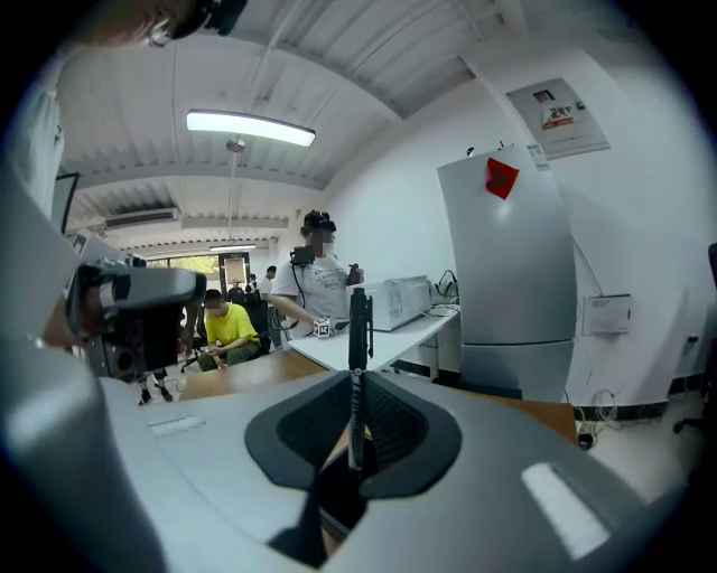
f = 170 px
closer one? the spot at pixel [222, 302] / the spot at pixel [329, 202] -> spot at pixel [222, 302]
Say the depth of the spot at pixel [466, 147]. (Unit: feet) Just the number. -> 3
For this image, determine the depth of the spot at pixel [224, 206]. (Unit: feet) Just the number. -> 9
Along the camera's viewing axis, how much farther is the spot at pixel [360, 144] than the spot at pixel [406, 317], in feet? Just the number. -> 3
If you measured straight from the spot at pixel [406, 317] to the spot at pixel [224, 206] with a ruler, what would you get, in feet? Just the number. -> 12
camera to the spot at pixel [261, 218] distance pls
(Unit: feet) Just the number. -> 11
